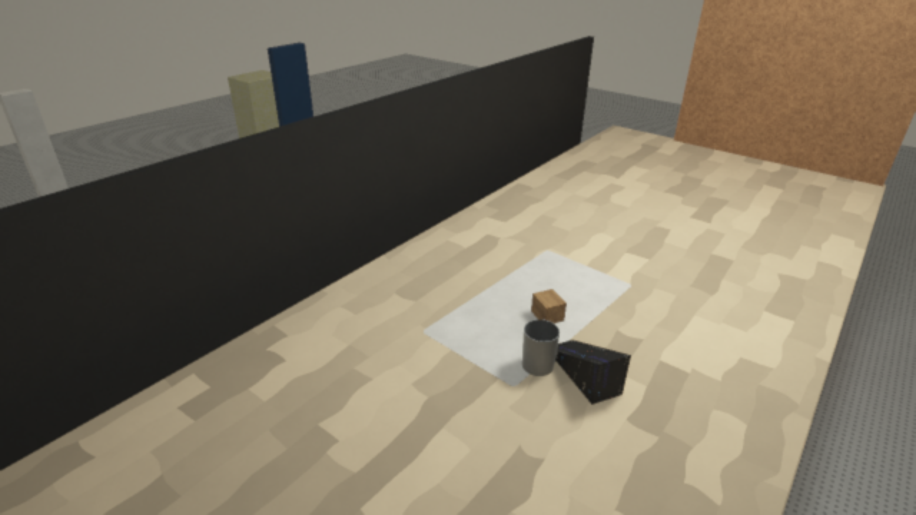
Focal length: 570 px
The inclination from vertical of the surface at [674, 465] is 90°.
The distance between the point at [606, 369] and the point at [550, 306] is 197 millimeters.
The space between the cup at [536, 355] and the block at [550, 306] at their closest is 78 millimeters.
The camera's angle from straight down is 59°.
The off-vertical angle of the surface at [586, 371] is 0°.
